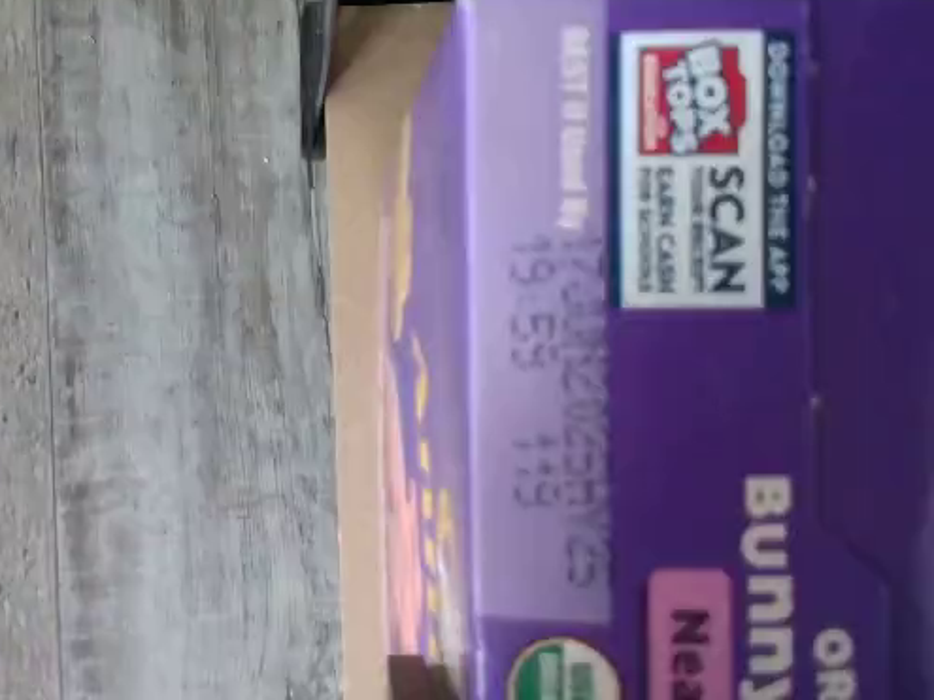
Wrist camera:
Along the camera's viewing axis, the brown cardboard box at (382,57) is 31 cm out.
